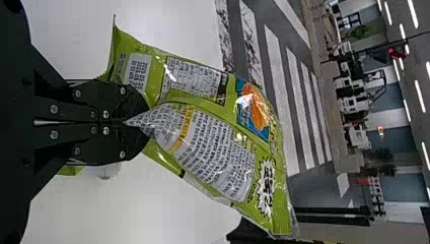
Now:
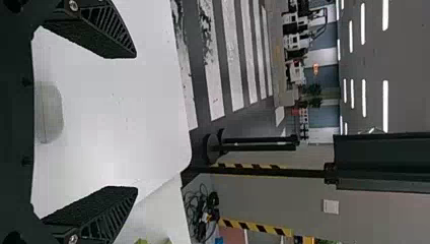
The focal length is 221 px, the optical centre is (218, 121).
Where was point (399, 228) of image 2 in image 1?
out of view
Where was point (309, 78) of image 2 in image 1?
[375, 142]
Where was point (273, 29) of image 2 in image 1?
[325, 93]
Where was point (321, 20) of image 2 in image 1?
[380, 82]
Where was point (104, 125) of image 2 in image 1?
[157, 172]
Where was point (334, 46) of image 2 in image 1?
[400, 107]
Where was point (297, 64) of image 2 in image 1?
[358, 127]
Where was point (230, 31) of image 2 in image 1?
[281, 96]
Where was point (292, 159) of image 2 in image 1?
[366, 236]
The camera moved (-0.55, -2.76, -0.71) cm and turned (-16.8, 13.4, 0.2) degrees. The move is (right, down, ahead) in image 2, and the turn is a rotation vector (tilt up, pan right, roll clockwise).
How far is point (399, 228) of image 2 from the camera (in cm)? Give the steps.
Match in image 1: out of view, so can't triangulate
Estimated depth ~ 179.0 cm
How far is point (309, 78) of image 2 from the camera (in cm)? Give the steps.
Match in image 1: (375, 142)
Lens distortion: small
Corrected for the turn = (375, 142) rotated by (16.8, -13.4, -0.2) degrees = (309, 77)
Parallax in y = 77 - 78 = -1 px, too small to triangulate
Estimated depth ~ 1348.4 cm
